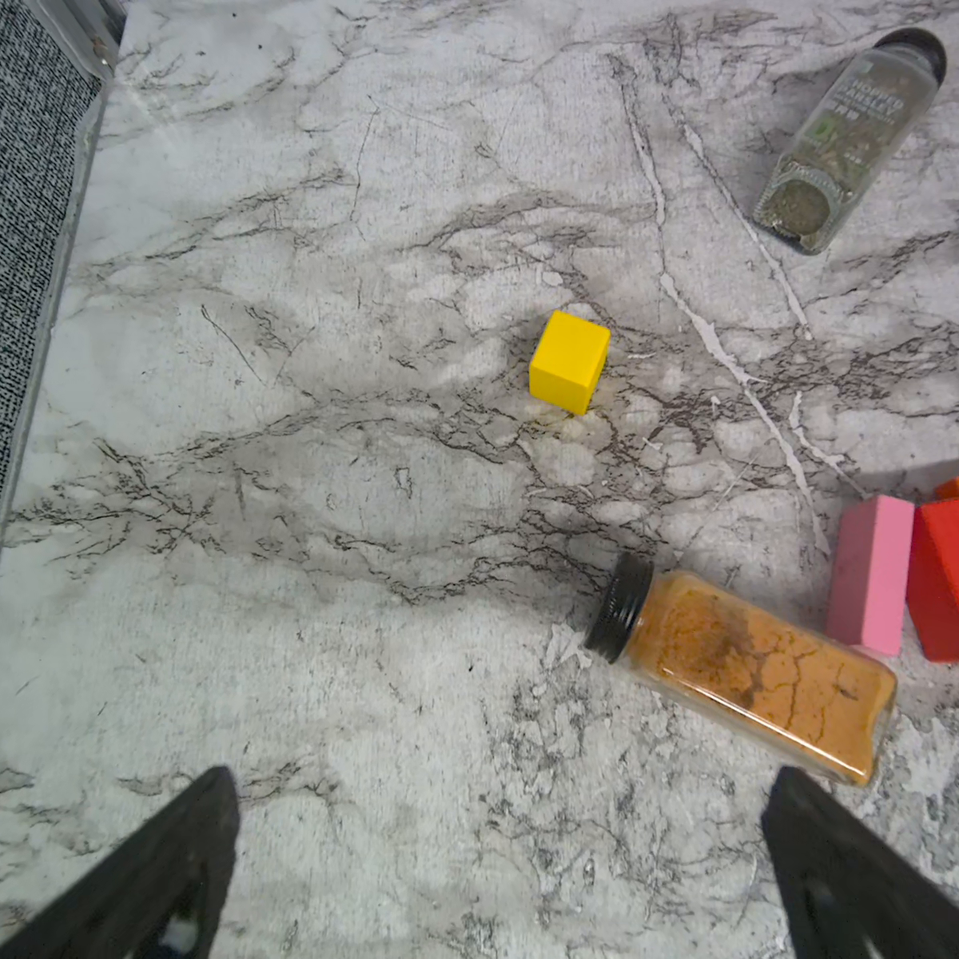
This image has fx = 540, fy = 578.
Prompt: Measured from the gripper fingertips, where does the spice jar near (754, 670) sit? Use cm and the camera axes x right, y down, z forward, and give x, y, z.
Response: (9.5, 1.1, 9.8)

